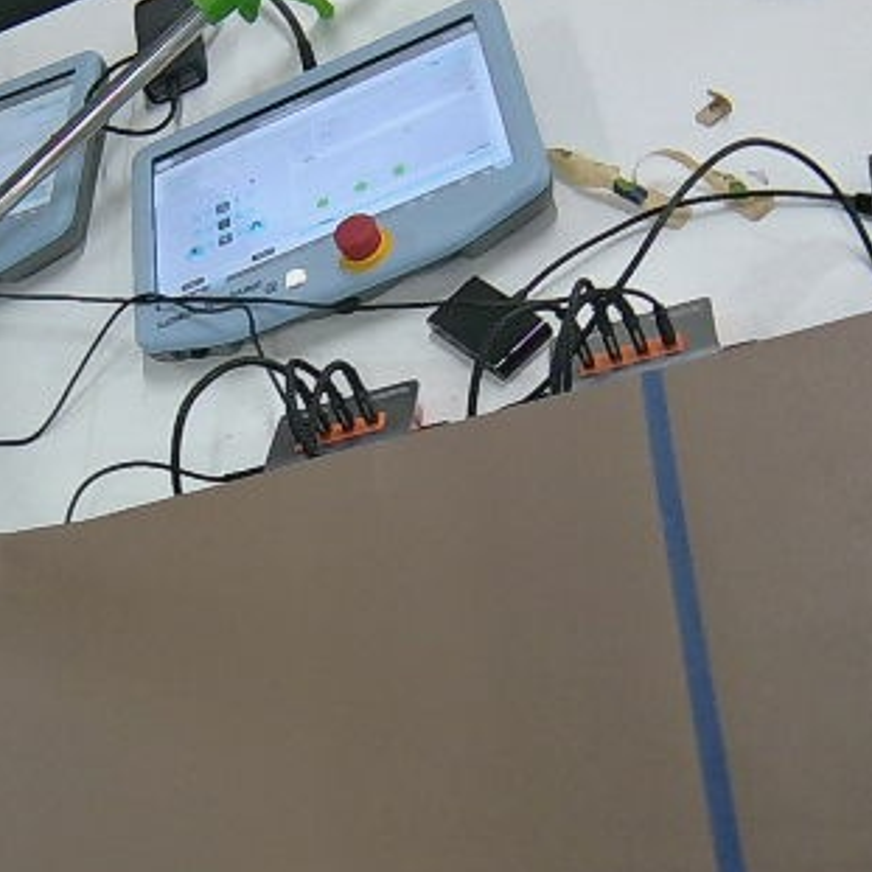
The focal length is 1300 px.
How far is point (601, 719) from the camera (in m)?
0.53
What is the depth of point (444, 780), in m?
0.54
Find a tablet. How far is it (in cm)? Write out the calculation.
Pixel: (393, 158)
Opposite edges: (134, 276), (526, 101)
Size in pixels = sqrt((526 - 134)^2 + (276 - 101)^2) = 429 px
Physical size: about 29.3 cm
Depth = focal length * physical size / size in pixels = 1300 * 29.3 / 429 = 88.8 cm
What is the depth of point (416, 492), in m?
0.62
